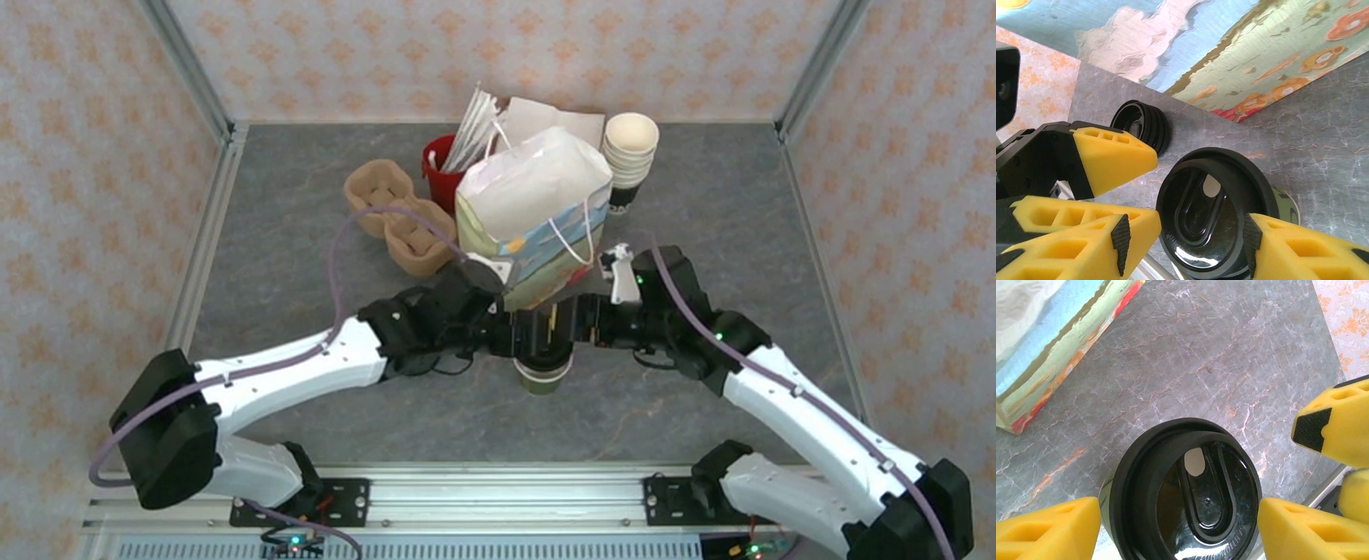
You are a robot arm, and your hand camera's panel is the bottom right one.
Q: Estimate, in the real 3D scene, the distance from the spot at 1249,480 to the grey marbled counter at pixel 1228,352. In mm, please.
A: 233 millimeters
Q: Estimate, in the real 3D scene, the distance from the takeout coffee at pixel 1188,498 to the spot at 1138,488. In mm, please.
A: 24 millimeters
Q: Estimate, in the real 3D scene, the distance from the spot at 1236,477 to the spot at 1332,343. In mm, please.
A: 501 millimeters
